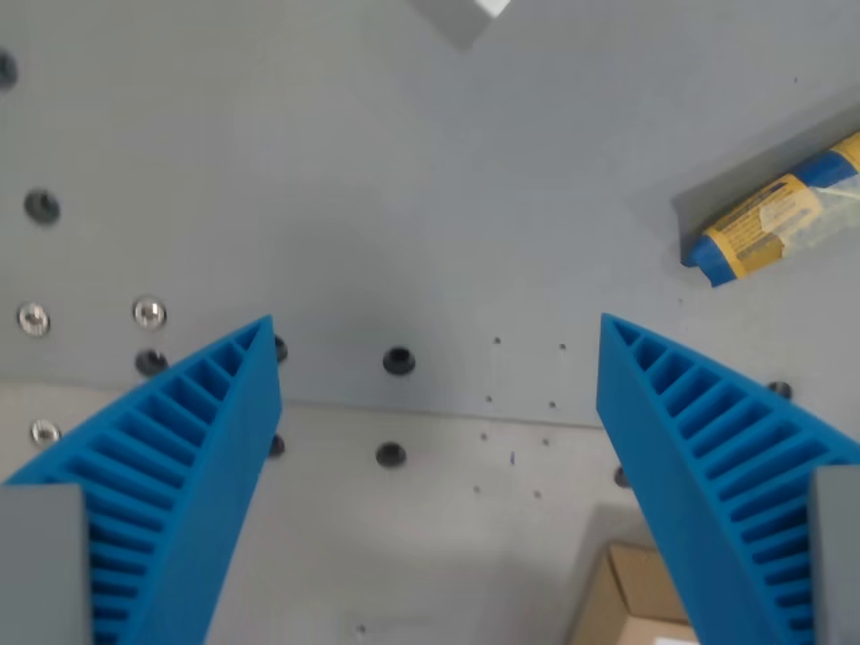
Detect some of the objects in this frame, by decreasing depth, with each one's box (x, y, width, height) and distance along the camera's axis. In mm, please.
1. brown cardboard box: [570, 544, 127, 101]; 454 mm
2. blue and yellow tube: [685, 133, 175, 153]; 380 mm

